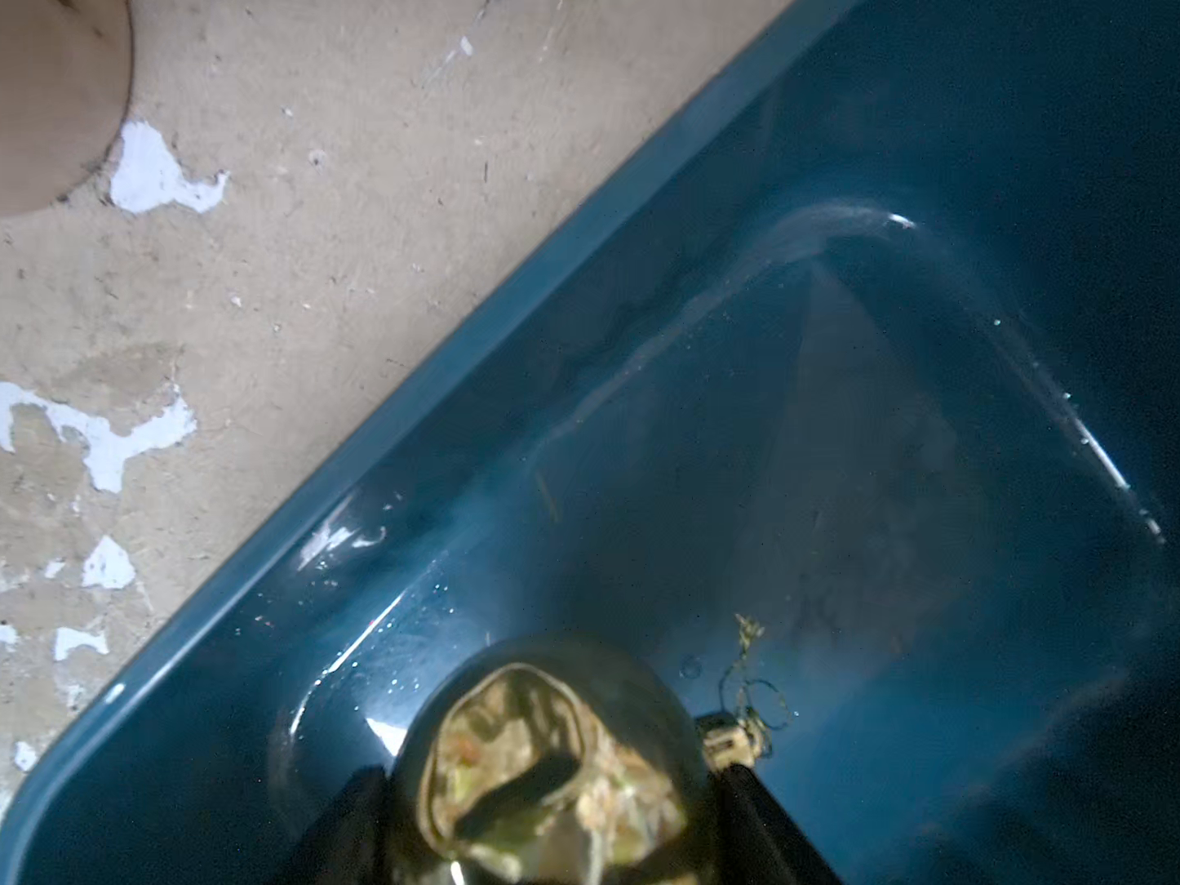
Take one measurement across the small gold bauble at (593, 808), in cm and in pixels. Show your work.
True size ≈ 4.9 cm
Opposite edges: (388, 808), (714, 808)
Apparent size = 714 - 388 = 326 px
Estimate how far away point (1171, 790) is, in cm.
11.3
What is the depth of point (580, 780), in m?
0.08
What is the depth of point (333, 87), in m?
0.14
